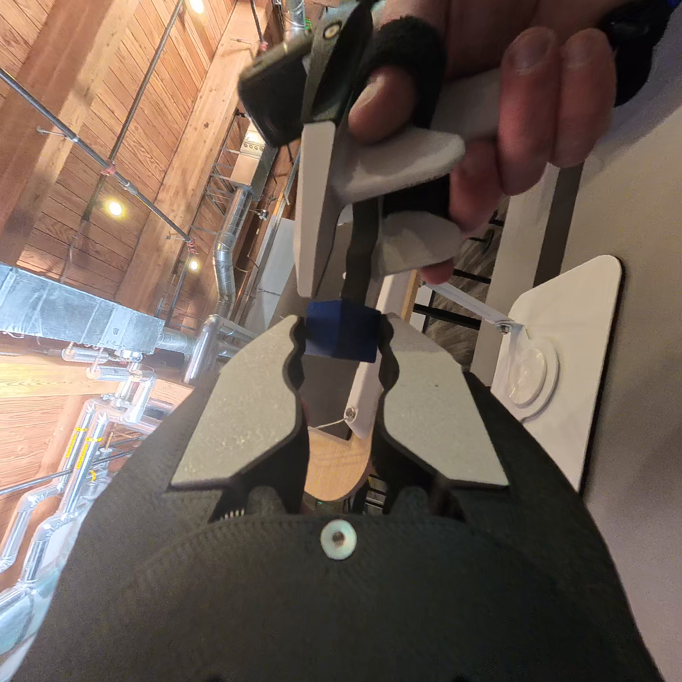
### Looking at this photo, would you say point <221, 183> is nearer to the camera than point <44, 487>?
no

### distance camera point <346, 39>
0.11 meters

### Could you estimate how far point <175, 157> is from the camera?
3.07 meters

### Estimate how far from the lens point <23, 475> is.
2.52 meters

### Depth to point <85, 161>, please.
2.29 meters

### In the actual world, point <221, 183> is how far from point <175, 157>?
0.90 meters

### Distance from point <44, 487> to point <346, 39>?
3.55 meters

### From point <37, 5>, how far is point <85, 161>?
0.84 meters

